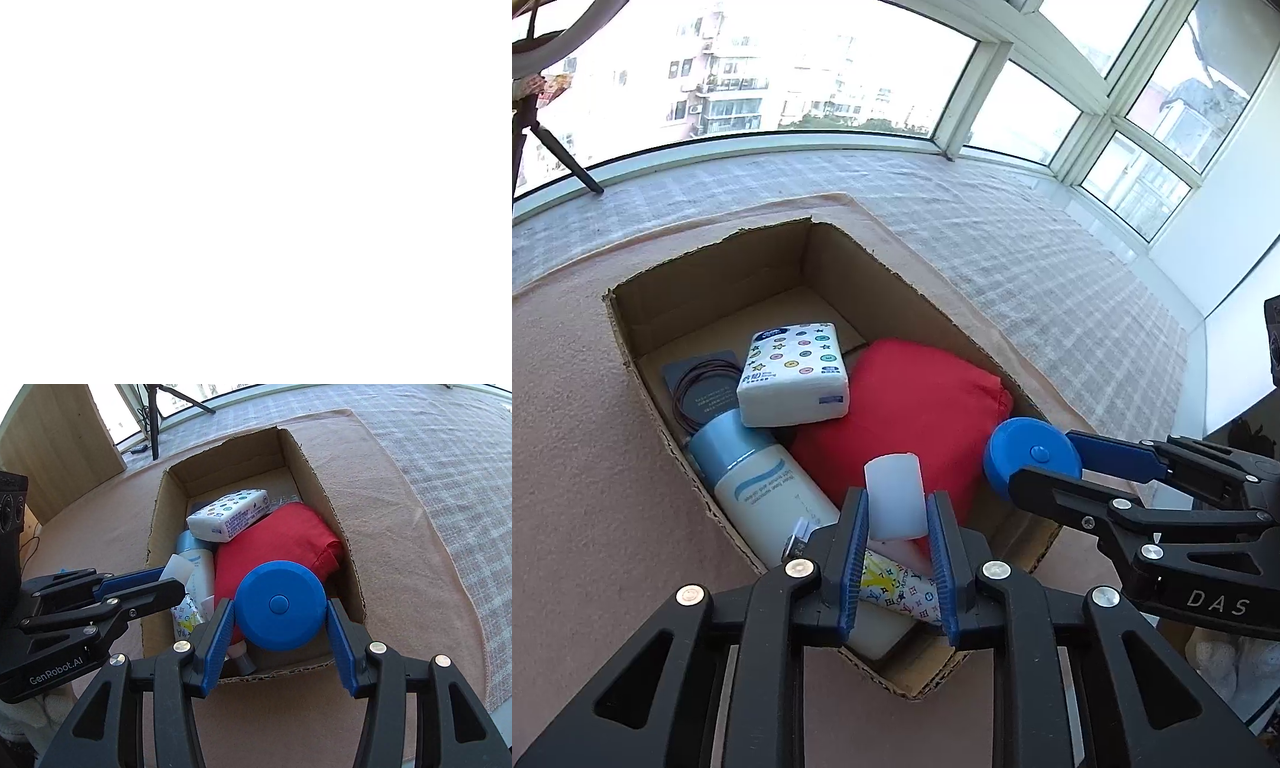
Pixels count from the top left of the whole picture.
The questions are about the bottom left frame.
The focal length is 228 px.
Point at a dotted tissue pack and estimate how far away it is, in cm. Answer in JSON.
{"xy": [230, 518], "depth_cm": 19.6}
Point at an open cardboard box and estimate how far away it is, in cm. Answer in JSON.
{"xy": [154, 524], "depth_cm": 21.7}
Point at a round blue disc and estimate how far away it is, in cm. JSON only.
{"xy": [281, 605], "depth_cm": 11.5}
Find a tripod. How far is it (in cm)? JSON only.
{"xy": [154, 411], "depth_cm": 38.0}
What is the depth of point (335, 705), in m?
0.15
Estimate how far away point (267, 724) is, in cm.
15.2
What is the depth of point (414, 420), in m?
0.34
